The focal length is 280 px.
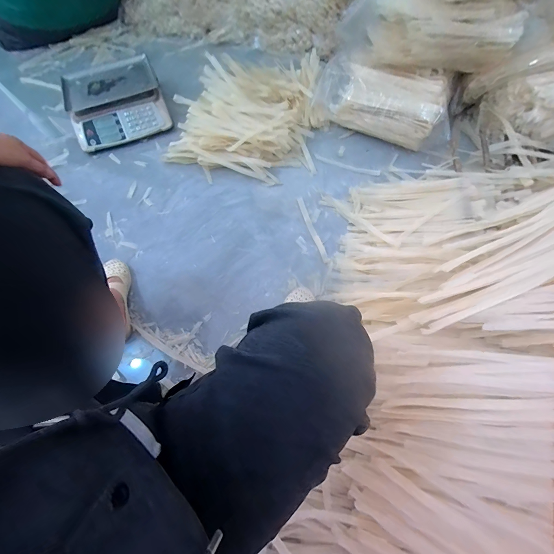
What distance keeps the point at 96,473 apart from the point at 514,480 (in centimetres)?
53.8

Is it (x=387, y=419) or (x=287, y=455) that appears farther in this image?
(x=387, y=419)

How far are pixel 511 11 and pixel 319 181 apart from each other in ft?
2.174

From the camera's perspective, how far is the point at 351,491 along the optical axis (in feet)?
1.799

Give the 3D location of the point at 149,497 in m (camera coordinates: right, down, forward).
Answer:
(-0.094, 0.162, 0.206)

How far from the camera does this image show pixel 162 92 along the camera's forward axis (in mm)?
1120

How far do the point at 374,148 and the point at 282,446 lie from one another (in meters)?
1.029

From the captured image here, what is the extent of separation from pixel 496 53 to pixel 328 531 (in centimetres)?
128.9

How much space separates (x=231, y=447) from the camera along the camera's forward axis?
0.859 ft

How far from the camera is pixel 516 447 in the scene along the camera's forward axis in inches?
16.64

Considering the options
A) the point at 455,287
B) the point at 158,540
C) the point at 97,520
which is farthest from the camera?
the point at 455,287

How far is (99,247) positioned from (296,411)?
0.892 m

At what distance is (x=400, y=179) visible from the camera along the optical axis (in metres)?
0.898

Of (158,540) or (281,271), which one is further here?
(281,271)

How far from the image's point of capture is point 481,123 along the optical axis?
0.970m

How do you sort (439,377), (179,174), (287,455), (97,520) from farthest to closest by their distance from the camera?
(179,174) → (439,377) → (287,455) → (97,520)

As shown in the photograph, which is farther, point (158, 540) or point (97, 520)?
point (158, 540)

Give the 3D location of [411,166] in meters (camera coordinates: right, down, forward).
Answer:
(0.452, -0.373, 0.945)

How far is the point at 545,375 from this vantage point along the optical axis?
45.4 cm

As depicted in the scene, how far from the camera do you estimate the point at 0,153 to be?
38.2 cm

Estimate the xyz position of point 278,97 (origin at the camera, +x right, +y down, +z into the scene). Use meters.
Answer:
(0.005, -0.668, 1.048)

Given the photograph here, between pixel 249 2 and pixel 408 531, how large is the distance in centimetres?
171.9

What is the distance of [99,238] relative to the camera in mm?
912
